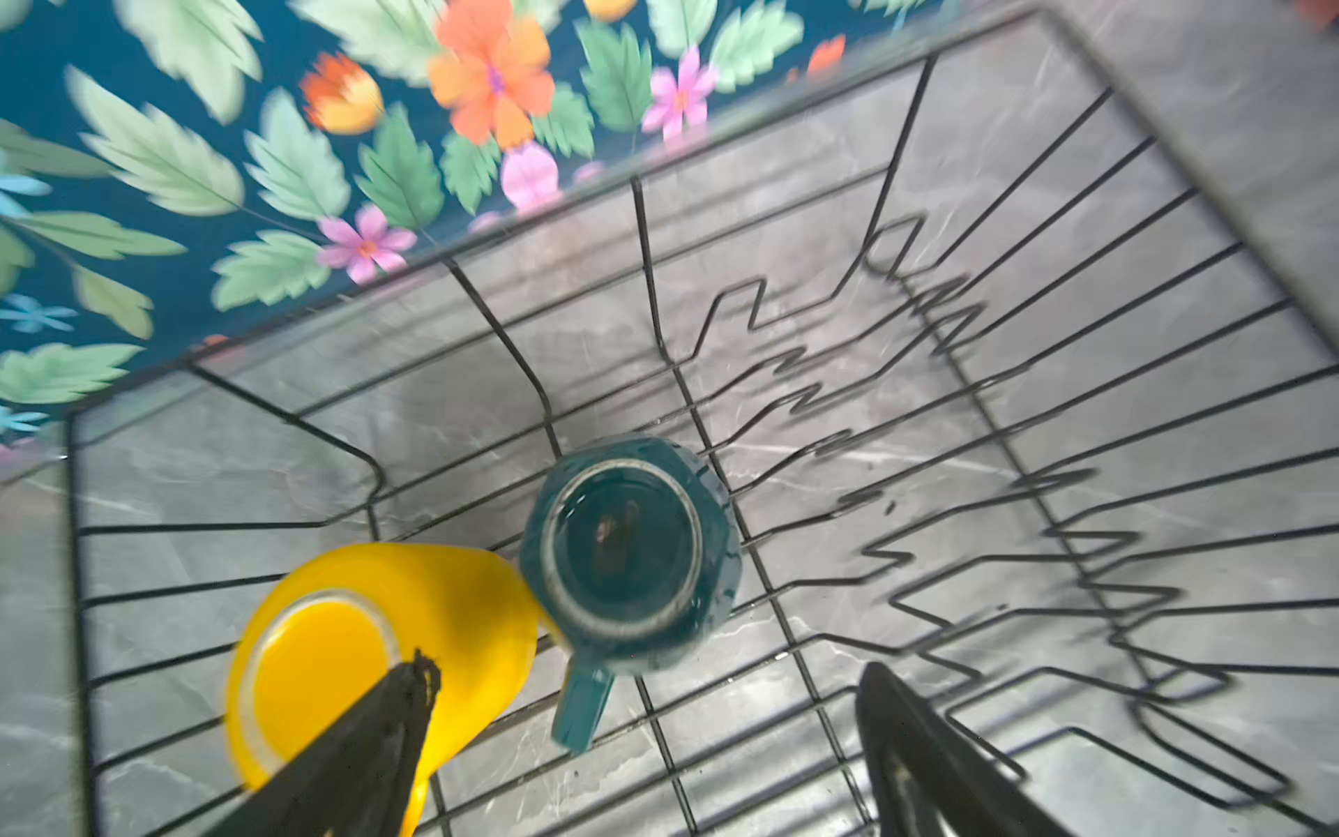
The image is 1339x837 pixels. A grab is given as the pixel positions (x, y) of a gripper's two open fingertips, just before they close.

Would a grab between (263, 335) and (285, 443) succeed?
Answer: No

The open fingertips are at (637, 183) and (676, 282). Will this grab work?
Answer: No

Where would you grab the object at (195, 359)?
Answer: [[444, 274], [471, 338]]

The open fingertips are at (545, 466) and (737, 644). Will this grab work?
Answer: Yes

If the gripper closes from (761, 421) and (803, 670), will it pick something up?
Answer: No

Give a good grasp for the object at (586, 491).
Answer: [[586, 692], [681, 425]]

